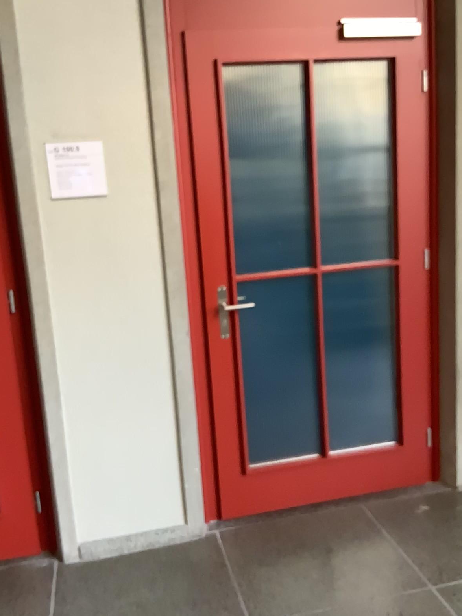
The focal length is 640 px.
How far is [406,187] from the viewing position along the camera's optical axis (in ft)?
9.46

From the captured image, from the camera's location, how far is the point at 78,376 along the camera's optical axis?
260 centimetres

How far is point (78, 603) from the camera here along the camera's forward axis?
2.40m

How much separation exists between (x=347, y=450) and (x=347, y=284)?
787 mm

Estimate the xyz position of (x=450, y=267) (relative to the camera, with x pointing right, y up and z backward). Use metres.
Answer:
(1.01, 0.19, -2.94)

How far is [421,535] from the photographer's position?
2681 millimetres

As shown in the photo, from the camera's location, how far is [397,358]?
297 cm

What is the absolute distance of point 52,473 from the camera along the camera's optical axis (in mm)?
2632

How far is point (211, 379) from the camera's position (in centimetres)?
280

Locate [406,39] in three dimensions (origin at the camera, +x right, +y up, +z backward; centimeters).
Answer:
(75, 114, -269)

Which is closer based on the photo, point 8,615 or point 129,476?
point 8,615

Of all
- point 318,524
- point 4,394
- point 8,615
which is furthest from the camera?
point 318,524

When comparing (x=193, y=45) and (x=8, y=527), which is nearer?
(x=193, y=45)

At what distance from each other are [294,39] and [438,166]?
0.86 meters

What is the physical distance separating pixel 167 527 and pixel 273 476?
0.53 metres

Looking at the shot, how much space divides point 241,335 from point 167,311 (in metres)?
0.36

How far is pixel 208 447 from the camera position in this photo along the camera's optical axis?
2.85m

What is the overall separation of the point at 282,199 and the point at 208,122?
0.45 meters

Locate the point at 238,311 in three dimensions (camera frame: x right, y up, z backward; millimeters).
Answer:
(31, -15, -2743)

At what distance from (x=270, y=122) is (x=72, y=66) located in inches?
32.2

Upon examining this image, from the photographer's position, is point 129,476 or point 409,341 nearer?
point 129,476

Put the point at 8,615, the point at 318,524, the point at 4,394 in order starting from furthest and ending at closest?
the point at 318,524 → the point at 4,394 → the point at 8,615

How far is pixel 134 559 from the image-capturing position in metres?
2.66
